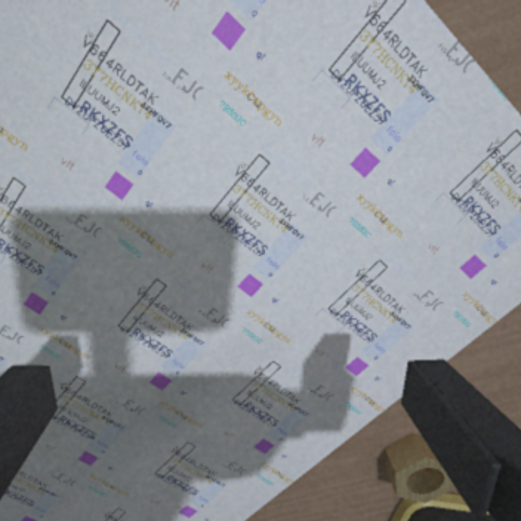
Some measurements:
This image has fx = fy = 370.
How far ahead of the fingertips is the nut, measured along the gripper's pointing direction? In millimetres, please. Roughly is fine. Roughly 39 mm ahead of the tips.
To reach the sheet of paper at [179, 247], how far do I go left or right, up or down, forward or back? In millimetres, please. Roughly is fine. I'd say 18 mm left, 26 mm up and 46 mm forward.
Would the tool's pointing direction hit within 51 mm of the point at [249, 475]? No.
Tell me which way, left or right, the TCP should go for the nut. For the nut, it's right.
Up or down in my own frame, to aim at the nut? Camera frame says down.
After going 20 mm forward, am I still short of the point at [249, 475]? Yes.
